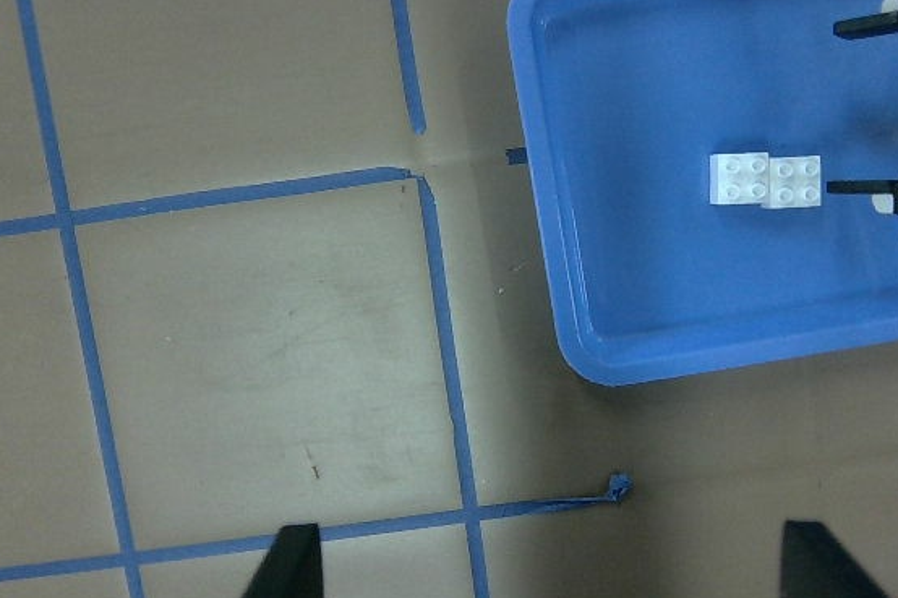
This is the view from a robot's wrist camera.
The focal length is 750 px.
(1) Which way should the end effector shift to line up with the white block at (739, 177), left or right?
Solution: Right.
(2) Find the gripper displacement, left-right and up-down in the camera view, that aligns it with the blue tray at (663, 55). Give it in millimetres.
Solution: Right by 93 mm, up by 152 mm.
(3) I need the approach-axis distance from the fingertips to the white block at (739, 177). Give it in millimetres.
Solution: About 328 mm.
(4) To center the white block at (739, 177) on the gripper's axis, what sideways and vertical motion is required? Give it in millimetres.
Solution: Right by 139 mm, up by 74 mm.
